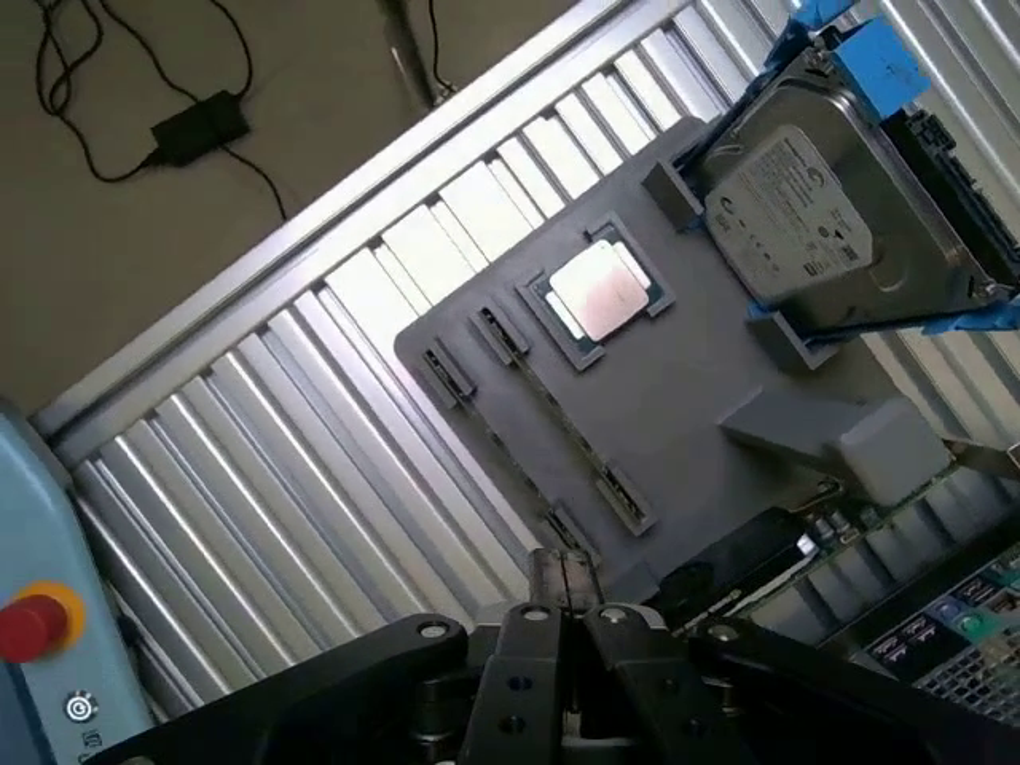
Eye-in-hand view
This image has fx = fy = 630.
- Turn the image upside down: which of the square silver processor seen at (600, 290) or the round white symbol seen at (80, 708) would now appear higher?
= the round white symbol
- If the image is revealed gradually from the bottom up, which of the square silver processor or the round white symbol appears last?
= the square silver processor
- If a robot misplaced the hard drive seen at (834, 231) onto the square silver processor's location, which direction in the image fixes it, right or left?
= right
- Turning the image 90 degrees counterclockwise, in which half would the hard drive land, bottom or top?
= top
